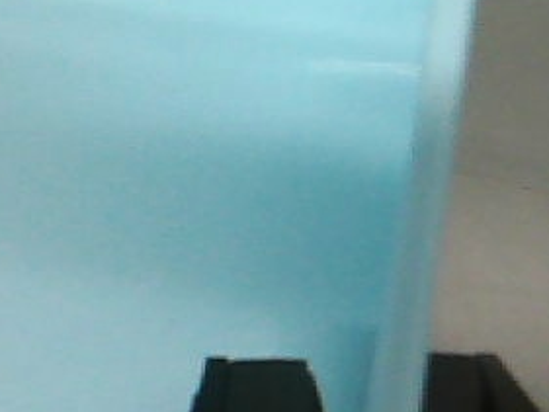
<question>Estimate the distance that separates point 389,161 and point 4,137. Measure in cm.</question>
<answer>Approx. 8.0 cm</answer>
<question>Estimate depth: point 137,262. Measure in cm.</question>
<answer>Approx. 19.9 cm</answer>
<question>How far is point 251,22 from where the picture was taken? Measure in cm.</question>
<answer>Approx. 20.4 cm</answer>
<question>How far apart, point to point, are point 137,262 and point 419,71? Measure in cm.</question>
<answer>Approx. 7.0 cm</answer>
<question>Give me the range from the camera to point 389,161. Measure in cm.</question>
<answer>Approx. 20.0 cm</answer>
